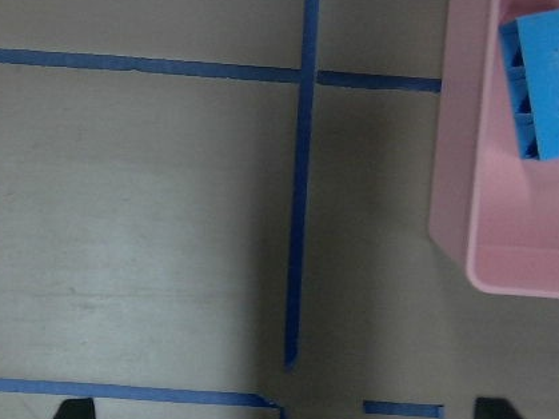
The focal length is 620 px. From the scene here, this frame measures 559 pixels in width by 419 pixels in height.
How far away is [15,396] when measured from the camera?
0.447 meters

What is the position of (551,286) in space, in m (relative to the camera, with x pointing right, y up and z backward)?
(0.159, -0.045, -0.373)

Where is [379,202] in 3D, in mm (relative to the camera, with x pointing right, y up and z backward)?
(70, 5, -438)

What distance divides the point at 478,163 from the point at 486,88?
41 mm

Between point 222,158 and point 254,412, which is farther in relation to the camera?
point 254,412

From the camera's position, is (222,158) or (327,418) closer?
(222,158)

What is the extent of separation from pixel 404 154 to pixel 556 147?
9.5 cm

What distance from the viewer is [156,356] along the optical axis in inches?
17.63

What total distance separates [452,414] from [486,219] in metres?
0.146

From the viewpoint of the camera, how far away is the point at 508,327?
45.8 cm

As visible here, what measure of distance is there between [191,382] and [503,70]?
0.309 m

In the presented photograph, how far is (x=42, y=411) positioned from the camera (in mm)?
449

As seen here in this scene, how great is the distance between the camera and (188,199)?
16.96 inches

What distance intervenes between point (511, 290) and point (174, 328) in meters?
0.228

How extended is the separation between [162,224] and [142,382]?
0.385ft

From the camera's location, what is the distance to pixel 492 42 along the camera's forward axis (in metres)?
0.335

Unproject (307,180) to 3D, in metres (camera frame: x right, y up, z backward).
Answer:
(0.019, 0.020, -0.433)

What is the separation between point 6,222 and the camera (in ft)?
1.399

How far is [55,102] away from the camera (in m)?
0.415

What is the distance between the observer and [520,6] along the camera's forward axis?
1.372 ft

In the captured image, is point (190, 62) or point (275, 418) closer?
point (190, 62)
